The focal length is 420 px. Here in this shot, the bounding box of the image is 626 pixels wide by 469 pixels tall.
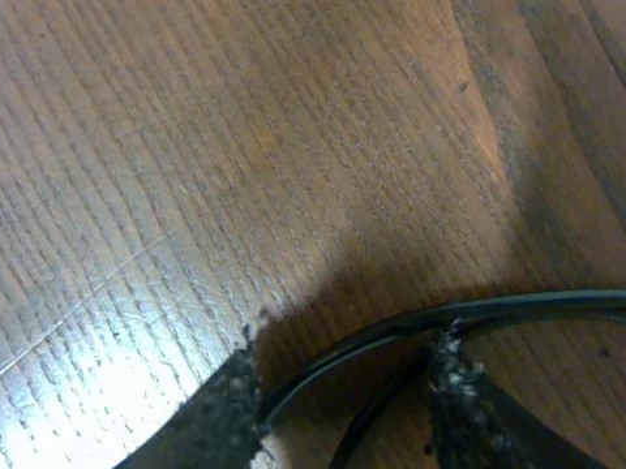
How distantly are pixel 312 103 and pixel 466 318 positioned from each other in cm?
6.4

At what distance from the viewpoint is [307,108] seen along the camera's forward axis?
10.4 cm

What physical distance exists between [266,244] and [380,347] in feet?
0.120

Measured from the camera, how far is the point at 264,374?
10.2 centimetres

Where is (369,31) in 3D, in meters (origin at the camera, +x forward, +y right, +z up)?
(0.104, 0.014, 0.050)

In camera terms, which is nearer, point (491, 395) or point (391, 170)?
point (491, 395)

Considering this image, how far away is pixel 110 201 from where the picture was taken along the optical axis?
10.6cm

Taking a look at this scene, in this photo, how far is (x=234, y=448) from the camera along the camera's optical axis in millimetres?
82

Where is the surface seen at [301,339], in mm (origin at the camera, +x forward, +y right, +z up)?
(102, -3, -25)

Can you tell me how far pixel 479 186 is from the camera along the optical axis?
3.97 inches

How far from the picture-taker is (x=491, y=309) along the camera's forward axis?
0.323 feet

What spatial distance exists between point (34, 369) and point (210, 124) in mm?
73

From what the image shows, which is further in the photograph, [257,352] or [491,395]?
[257,352]

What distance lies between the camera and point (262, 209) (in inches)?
4.08

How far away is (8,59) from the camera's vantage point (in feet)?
0.356

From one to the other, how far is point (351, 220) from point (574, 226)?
5.4cm

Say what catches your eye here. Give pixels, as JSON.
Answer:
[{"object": "thin black cord", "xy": [569, 304]}]
